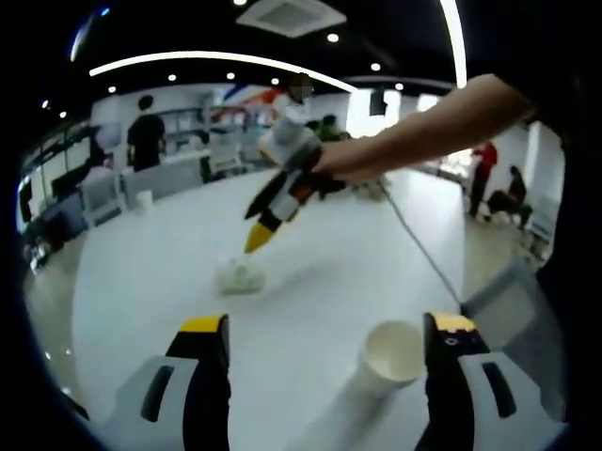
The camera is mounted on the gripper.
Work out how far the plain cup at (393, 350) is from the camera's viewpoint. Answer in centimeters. 16.8 cm
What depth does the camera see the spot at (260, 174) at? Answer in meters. 1.173 m
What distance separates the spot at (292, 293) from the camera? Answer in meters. 0.362 m
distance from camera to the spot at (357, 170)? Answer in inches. 10.1 in
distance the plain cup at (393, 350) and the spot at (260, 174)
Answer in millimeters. 1200 mm
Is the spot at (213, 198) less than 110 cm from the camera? yes
